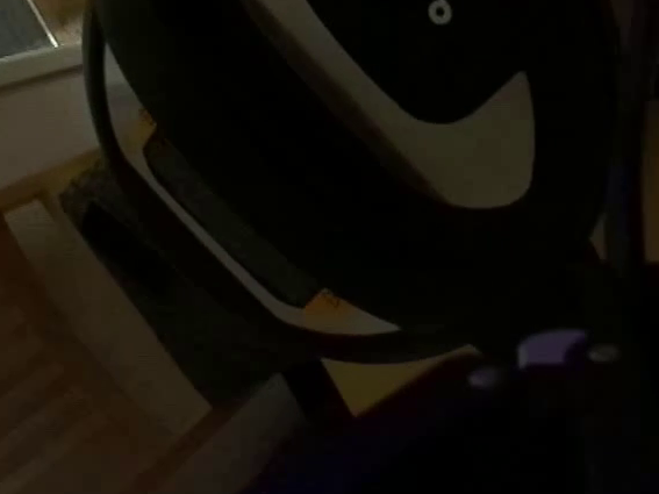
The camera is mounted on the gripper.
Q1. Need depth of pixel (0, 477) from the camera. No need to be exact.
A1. 1.1 meters

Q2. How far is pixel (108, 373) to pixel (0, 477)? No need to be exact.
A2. 0.2 meters

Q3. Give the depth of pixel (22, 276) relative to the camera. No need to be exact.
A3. 1.3 meters

